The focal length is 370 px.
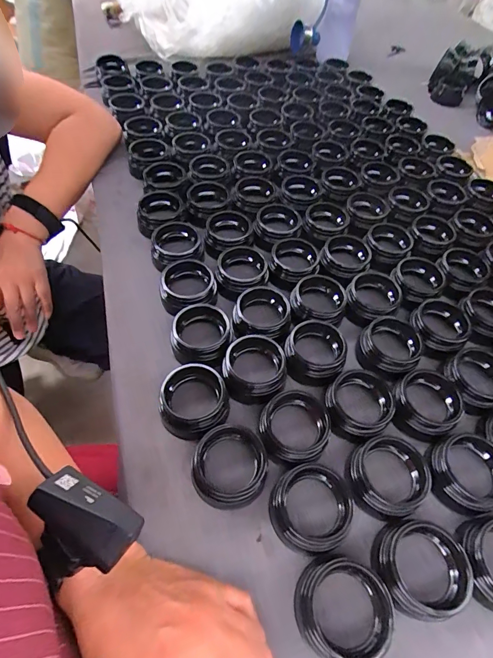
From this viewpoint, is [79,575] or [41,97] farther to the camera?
[41,97]

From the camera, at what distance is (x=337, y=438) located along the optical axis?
0.357m

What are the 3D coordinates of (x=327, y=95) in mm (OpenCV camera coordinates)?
(166, -475, 754)

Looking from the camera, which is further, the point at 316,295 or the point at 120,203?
the point at 120,203

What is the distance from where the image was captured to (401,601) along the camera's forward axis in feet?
0.943

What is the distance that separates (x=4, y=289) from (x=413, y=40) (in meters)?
1.002

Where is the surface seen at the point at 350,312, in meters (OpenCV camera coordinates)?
(0.126, -0.020, 0.452)

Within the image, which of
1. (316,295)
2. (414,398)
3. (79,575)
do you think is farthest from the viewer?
(316,295)

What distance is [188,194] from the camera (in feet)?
1.753

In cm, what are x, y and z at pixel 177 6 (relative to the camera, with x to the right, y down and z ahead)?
(-14.6, -68.3, 78.6)

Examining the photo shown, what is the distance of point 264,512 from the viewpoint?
1.041ft

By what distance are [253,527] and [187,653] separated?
0.108 m

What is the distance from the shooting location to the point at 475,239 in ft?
1.730

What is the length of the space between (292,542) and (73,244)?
3.580 ft

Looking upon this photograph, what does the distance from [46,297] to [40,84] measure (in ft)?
1.183

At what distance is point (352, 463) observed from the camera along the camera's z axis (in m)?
0.343

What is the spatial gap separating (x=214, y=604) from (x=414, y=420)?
0.795 ft

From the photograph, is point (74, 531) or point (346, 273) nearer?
point (74, 531)

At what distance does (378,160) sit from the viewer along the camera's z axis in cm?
62.1

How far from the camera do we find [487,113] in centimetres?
77.1

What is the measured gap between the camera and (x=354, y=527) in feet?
1.034

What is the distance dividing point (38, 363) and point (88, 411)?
0.873 ft

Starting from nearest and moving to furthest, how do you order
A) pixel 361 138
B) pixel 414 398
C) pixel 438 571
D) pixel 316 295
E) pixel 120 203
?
pixel 438 571 < pixel 414 398 < pixel 316 295 < pixel 120 203 < pixel 361 138
